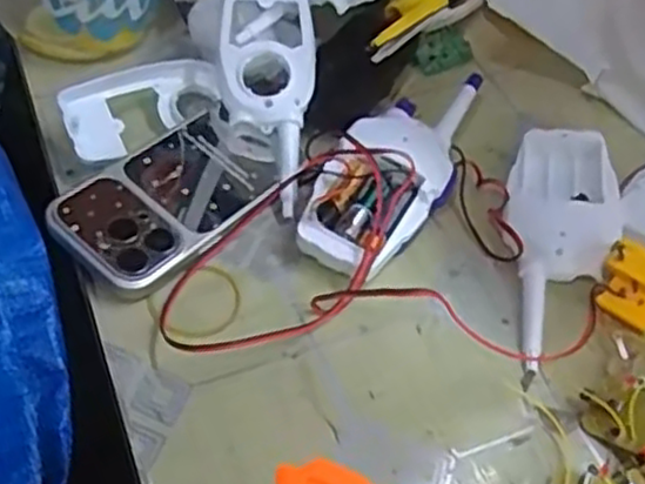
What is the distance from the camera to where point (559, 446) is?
0.38m

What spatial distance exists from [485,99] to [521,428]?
10.11 inches

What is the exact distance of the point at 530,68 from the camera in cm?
57.4

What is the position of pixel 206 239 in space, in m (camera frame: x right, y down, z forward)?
(-0.064, -0.002, 0.447)

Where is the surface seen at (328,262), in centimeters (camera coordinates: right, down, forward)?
(0.3, 1.1, 44.0)

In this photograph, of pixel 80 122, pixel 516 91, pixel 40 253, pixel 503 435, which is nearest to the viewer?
pixel 503 435

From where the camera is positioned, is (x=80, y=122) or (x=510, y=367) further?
(x=80, y=122)

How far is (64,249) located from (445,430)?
21.7 centimetres

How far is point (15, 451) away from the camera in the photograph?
395 millimetres

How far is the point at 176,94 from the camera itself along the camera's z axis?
1.715ft

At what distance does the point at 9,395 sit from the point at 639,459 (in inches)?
11.76

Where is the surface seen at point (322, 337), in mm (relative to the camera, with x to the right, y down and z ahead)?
(0, 49, 420)

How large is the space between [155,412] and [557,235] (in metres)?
0.23

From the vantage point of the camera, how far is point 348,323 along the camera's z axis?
0.42 metres

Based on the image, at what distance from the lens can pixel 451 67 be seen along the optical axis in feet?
1.89

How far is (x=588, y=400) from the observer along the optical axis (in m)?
0.39

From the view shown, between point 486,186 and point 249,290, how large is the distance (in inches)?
6.13

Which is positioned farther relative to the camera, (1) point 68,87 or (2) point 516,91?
(2) point 516,91

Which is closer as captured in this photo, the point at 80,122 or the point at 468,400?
the point at 468,400

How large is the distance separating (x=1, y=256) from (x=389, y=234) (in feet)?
0.66

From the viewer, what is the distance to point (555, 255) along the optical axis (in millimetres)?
435

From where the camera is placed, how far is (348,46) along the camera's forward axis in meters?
0.56

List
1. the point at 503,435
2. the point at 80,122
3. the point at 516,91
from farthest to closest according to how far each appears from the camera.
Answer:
the point at 516,91, the point at 80,122, the point at 503,435
